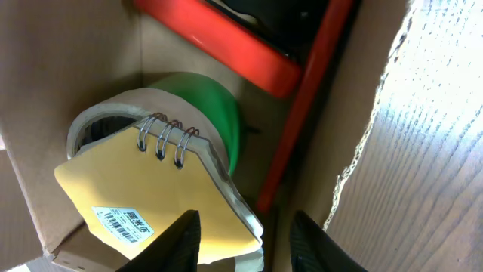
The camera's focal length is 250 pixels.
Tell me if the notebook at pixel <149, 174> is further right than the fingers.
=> nope
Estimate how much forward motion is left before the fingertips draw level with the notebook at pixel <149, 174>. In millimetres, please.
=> 16 mm
